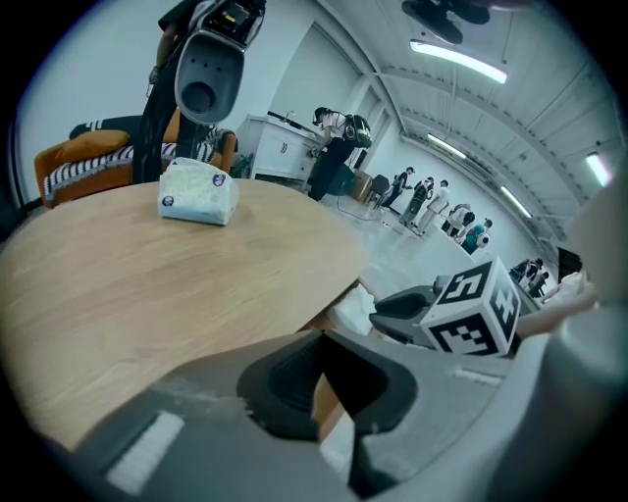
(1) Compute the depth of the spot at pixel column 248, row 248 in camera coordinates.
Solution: 23.0 centimeters
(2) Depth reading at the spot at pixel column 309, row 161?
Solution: 193.9 centimeters
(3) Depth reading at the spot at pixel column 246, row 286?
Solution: 18.0 centimeters
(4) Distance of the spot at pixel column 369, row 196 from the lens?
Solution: 357.6 centimeters
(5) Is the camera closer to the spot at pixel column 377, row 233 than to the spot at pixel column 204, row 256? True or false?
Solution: False
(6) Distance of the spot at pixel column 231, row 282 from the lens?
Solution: 17.4 centimeters
